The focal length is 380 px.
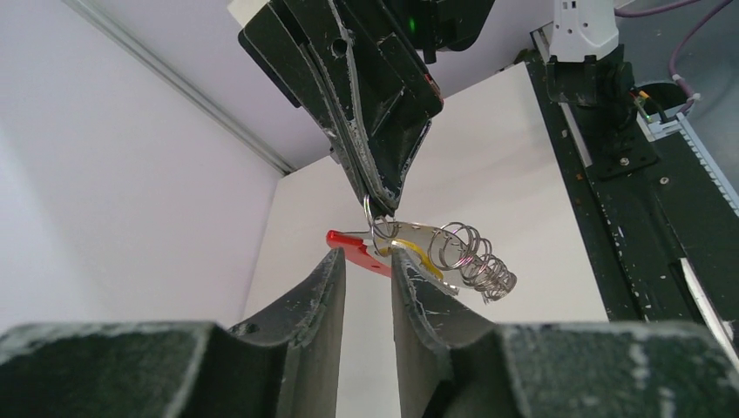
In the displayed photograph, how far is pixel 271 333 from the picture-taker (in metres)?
0.070

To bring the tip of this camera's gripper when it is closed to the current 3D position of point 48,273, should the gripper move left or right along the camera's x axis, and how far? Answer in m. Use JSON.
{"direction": "left", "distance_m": 0.513}

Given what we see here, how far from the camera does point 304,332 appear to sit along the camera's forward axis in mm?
70

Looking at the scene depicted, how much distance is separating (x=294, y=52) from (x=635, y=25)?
69.5 cm

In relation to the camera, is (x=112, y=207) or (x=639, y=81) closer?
(x=639, y=81)

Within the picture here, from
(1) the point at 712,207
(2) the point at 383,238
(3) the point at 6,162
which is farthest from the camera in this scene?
(3) the point at 6,162

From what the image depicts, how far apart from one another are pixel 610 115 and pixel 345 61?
490 millimetres

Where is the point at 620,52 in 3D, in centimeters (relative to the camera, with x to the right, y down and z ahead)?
(30.7, -19.5, 45.8)

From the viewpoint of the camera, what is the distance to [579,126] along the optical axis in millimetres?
578

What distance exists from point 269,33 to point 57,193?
0.661 m

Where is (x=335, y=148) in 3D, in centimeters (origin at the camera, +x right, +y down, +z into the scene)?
(-1.6, -2.8, 17.1)

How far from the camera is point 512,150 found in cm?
64.8

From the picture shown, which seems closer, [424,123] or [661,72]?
[424,123]

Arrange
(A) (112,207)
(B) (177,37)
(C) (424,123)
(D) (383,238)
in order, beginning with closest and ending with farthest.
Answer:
1. (D) (383,238)
2. (C) (424,123)
3. (A) (112,207)
4. (B) (177,37)

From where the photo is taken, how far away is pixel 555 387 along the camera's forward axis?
0.100 feet

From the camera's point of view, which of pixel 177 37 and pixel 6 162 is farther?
pixel 177 37

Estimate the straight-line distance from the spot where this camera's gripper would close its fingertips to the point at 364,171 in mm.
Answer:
36

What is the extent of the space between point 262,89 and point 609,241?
2.594ft

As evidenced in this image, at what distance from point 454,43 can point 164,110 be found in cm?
78.2

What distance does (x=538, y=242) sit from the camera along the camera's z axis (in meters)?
0.534

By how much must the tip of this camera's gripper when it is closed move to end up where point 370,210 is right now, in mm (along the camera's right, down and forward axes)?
(1, -18, 10)

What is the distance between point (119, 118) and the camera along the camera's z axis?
758mm

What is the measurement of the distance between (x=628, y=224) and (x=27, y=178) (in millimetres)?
899

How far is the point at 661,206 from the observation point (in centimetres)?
45.8

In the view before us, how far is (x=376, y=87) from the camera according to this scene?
20.3 cm

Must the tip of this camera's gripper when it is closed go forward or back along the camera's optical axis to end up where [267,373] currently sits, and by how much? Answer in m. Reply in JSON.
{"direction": "back", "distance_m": 0.103}

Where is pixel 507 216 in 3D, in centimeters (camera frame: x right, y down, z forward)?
(21.3, 0.9, 58.7)
